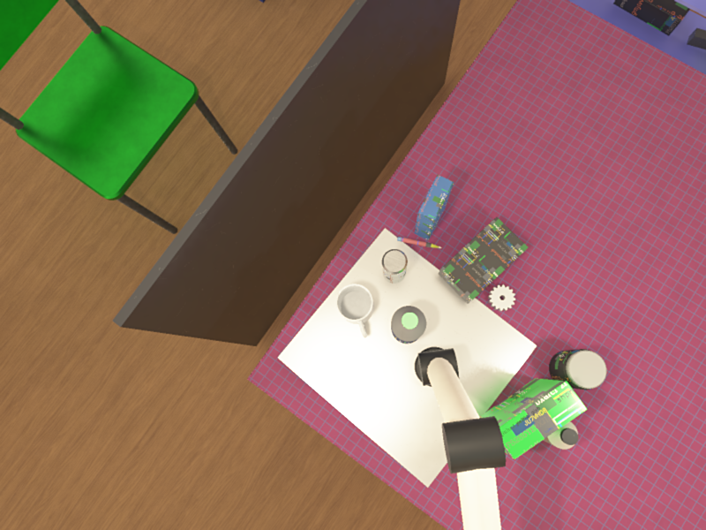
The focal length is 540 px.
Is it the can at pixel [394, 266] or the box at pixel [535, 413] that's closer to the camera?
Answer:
the box
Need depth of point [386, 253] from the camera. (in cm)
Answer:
110.2 centimetres
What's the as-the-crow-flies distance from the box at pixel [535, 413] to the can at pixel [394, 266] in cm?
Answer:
38.1 centimetres
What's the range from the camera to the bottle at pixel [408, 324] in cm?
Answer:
99.5 centimetres
